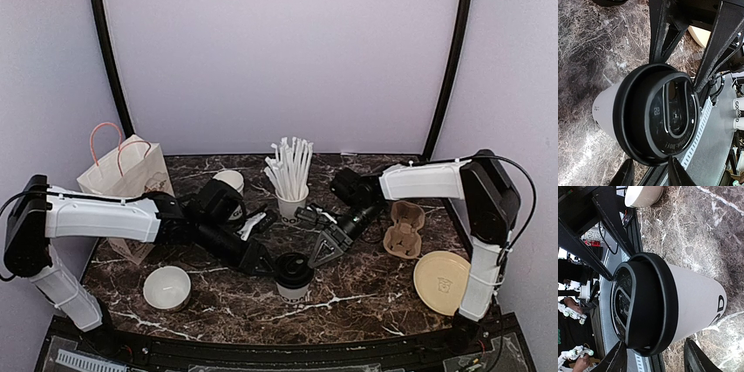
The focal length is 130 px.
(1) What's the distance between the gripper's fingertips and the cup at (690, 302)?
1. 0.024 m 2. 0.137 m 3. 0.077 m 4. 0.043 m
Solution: 4.
